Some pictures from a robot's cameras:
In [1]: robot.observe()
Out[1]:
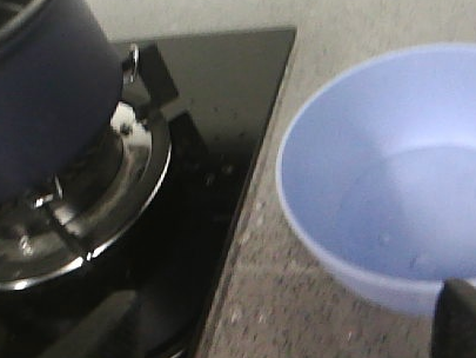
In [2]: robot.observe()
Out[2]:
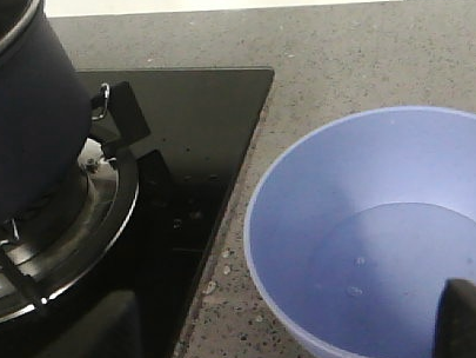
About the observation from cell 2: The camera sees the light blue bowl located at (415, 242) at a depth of 31.4 centimeters.
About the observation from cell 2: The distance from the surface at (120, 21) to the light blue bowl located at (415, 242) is 40.4 centimeters.
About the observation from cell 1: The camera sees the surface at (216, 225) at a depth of 35.9 centimeters.
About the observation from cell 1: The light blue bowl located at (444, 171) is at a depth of 32.0 centimeters.
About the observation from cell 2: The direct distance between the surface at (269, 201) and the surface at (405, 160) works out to 8.3 centimeters.
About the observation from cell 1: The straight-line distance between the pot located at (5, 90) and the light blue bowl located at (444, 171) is 23.5 centimeters.
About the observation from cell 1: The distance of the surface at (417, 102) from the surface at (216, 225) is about 14.1 centimeters.
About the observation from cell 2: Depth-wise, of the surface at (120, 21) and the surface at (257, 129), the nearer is the surface at (257, 129).
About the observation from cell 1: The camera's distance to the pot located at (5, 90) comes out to 29.3 centimeters.
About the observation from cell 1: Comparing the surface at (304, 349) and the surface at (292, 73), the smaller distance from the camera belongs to the surface at (304, 349).
